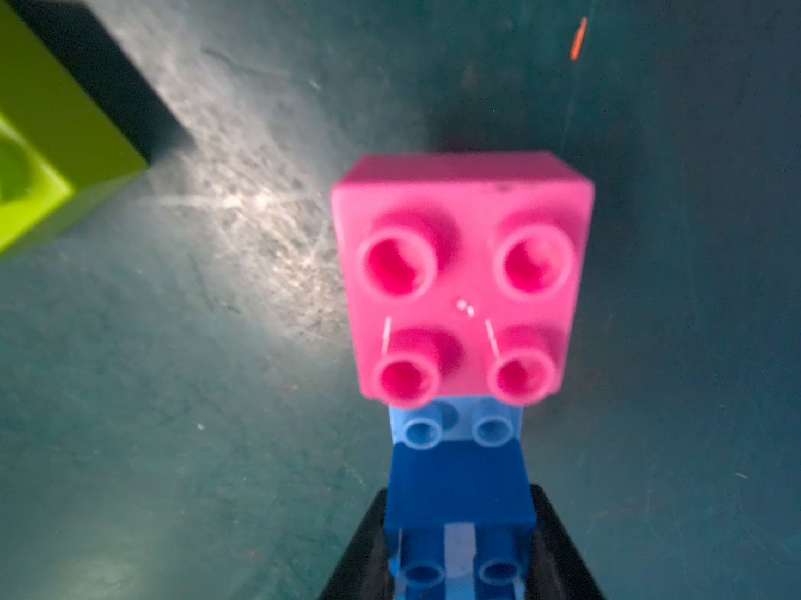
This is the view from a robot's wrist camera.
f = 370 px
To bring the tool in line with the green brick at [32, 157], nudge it left.
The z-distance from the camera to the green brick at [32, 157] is 6 centimeters.
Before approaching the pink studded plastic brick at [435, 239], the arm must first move 0 centimeters left and 7 centimeters up.
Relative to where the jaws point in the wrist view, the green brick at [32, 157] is 8 centimeters up.
